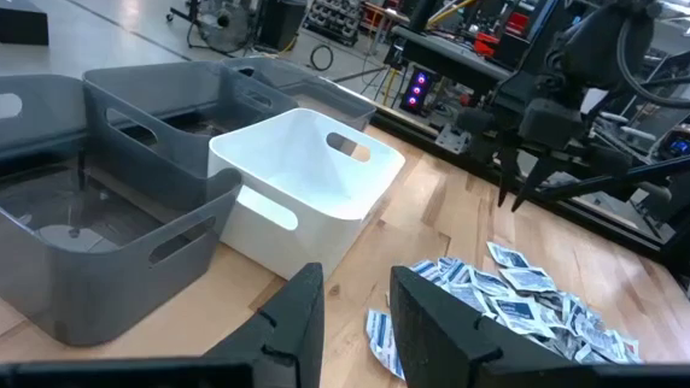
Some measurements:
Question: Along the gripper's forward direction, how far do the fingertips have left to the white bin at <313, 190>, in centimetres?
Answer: 36.2 centimetres.

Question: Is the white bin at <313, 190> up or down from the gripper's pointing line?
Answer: Down.

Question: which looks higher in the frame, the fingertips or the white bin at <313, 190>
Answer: The white bin at <313, 190>.

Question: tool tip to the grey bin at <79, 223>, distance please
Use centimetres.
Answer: 32.8 centimetres.

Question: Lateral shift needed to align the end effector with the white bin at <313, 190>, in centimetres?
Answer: 2.7 centimetres to the left.

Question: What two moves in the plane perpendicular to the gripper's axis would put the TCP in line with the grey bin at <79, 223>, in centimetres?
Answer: 23.0 centimetres to the left / 7.4 centimetres down.

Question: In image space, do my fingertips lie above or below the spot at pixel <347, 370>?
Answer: Above.

